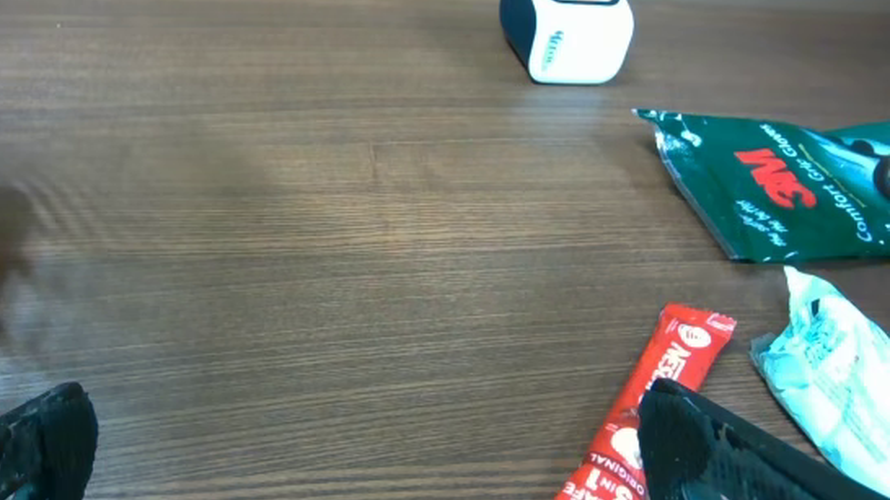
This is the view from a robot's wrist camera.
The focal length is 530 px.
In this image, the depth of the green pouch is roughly 0.360m.
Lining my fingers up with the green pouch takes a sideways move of 0.284m right.
